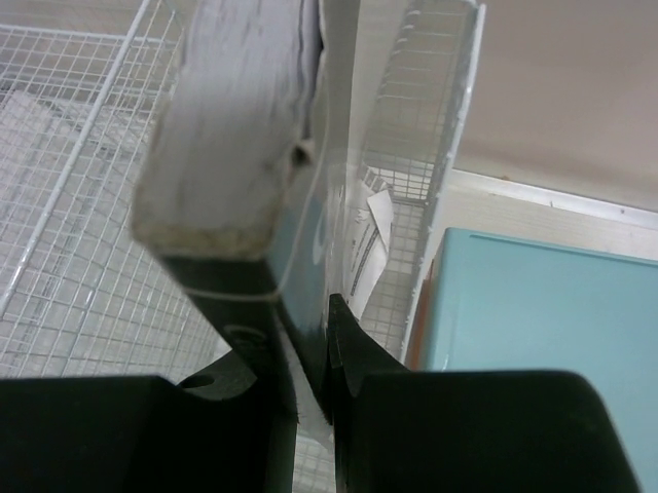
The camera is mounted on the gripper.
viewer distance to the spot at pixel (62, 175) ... 19 centimeters.
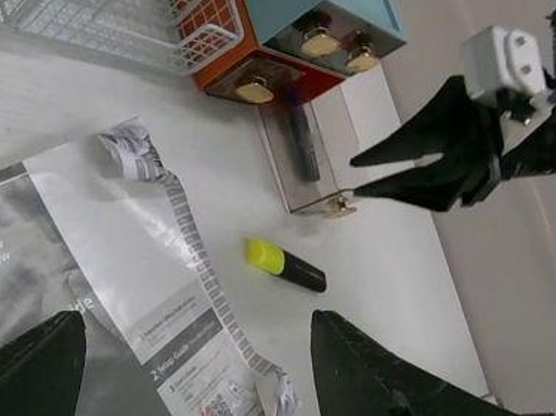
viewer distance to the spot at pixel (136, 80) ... 49 centimeters.
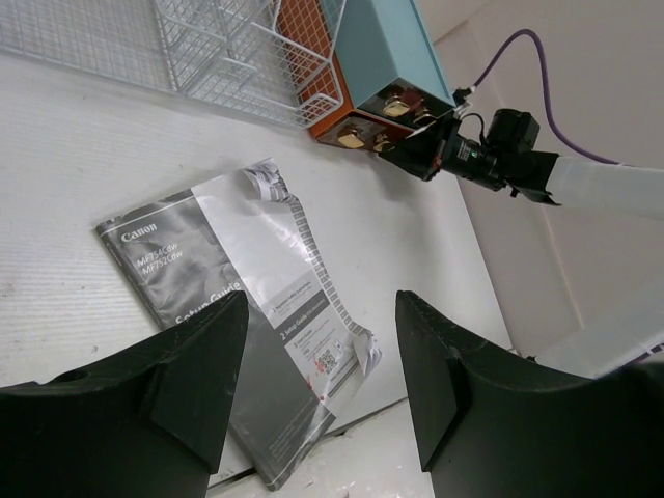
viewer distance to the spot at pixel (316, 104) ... 52 centimeters.
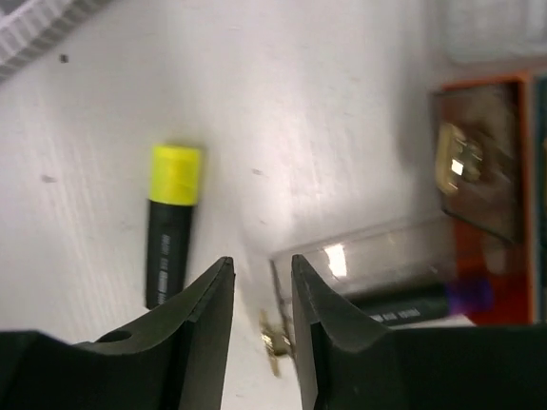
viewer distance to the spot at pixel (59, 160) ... 22 centimeters.
